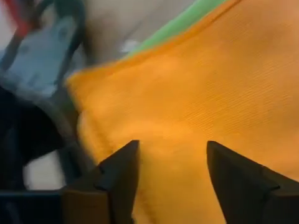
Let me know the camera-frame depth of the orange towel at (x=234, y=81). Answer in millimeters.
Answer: 145 millimeters
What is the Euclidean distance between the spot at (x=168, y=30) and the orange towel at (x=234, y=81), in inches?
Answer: 2.5 inches
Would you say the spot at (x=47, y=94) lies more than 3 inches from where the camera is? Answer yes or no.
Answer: yes
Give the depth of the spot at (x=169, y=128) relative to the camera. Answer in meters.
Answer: 0.164 meters
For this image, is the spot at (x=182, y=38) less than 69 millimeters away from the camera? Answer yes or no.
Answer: no
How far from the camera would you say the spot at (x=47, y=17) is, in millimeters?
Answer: 196 millimeters
